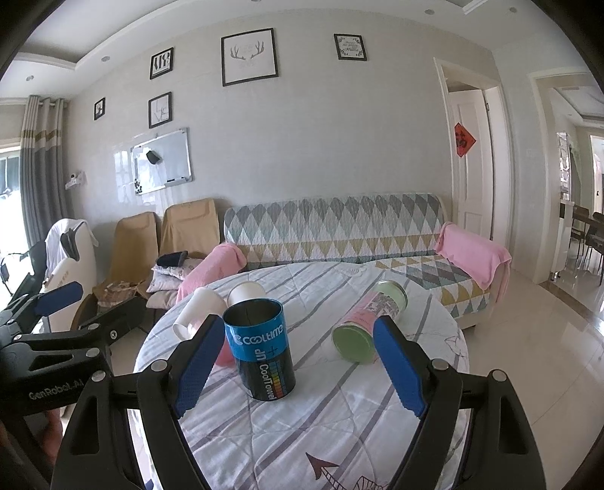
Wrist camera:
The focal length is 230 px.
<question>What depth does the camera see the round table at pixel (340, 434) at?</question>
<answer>177 millimeters from the camera.</answer>
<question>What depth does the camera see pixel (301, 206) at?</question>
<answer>1490 millimeters from the camera.</answer>
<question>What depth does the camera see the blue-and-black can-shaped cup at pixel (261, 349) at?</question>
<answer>206 millimeters from the camera.</answer>
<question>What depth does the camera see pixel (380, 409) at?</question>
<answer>196 millimeters from the camera.</answer>
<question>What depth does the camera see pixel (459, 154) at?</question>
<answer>1957 millimeters from the camera.</answer>
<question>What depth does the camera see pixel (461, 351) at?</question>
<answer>246 millimeters from the camera.</answer>
